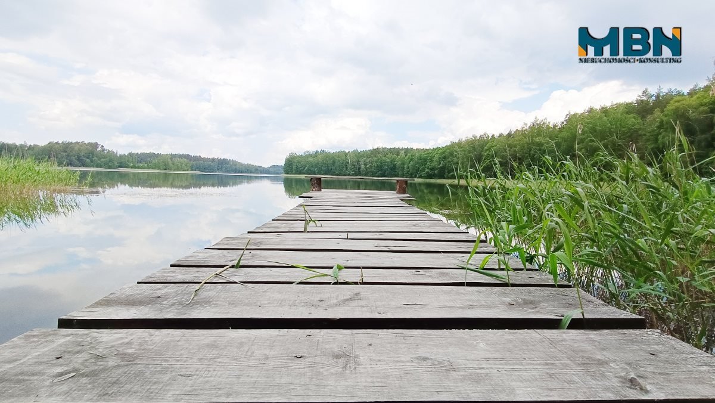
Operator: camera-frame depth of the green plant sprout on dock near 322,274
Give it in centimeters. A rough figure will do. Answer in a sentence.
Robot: The green plant sprout on dock near 322,274 is at a depth of 106 centimeters.
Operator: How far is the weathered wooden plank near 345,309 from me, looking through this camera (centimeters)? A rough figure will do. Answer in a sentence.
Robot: The camera is separated from the weathered wooden plank near 345,309 by 84 centimeters.
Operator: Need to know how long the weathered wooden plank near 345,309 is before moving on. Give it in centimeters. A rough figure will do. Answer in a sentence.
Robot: The length of the weathered wooden plank near 345,309 is about 117 centimeters.
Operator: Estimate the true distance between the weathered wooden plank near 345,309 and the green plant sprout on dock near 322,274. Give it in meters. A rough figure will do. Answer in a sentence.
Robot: A string stretched from the weathered wooden plank near 345,309 to the green plant sprout on dock near 322,274 would measure 0.23 meters.
